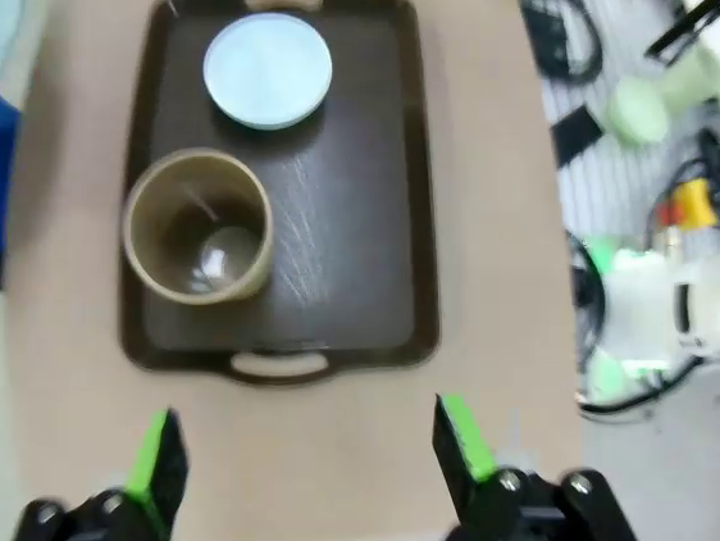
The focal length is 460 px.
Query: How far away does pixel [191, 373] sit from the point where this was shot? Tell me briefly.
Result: 37.0 cm.
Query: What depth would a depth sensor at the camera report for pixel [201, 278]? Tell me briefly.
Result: That's 40.1 cm.
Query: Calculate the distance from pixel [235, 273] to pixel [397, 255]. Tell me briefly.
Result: Straight line: 15.0 cm.
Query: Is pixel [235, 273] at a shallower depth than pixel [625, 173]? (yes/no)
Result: Yes
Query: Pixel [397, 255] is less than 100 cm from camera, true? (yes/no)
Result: Yes
